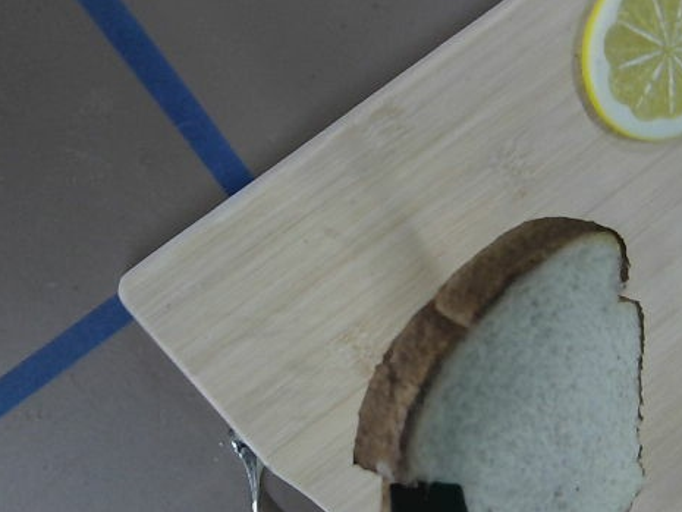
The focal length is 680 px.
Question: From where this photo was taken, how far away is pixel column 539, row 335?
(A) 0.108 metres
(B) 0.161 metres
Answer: B

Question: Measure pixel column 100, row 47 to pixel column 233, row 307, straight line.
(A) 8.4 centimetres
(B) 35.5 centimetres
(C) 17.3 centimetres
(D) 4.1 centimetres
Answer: A

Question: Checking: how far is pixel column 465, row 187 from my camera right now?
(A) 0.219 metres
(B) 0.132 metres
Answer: A

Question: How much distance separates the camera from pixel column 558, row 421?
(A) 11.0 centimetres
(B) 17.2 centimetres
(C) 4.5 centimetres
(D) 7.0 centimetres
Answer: B

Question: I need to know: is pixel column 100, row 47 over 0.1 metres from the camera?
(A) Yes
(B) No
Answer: A

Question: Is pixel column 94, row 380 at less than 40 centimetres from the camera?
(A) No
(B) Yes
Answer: B

